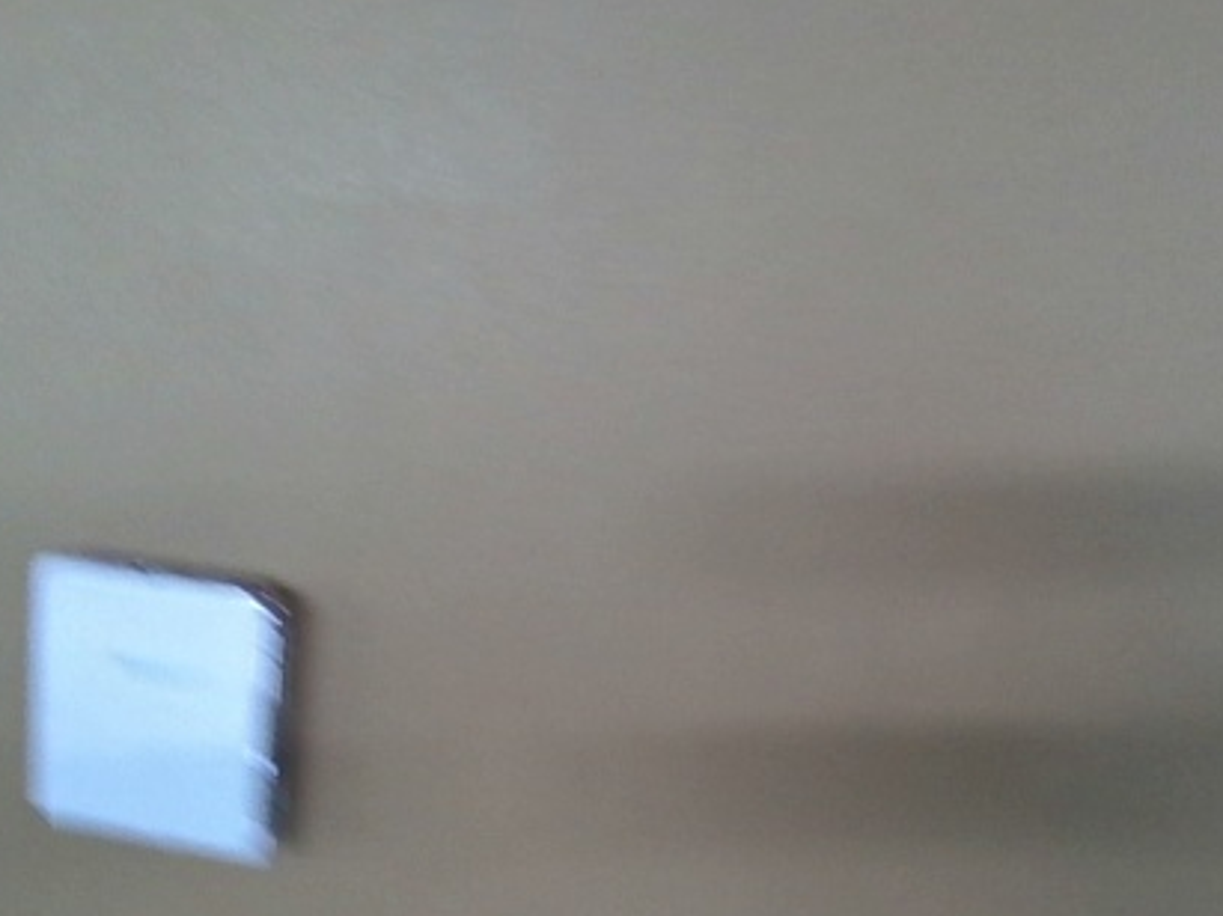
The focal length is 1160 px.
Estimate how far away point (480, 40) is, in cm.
31.1
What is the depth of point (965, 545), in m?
0.325
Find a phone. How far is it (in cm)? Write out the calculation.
Position in the image: (159, 700)
Edge pixels: (26, 704), (294, 713)
Size in the image = √((294 - 26)² + (713 - 704)²) = 268 px
Physical size ≈ 8.4 cm
Depth = focal length · physical size / size in the image = 1160 · 8.4 / 268 = 36.4 cm
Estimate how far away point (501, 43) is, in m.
0.311
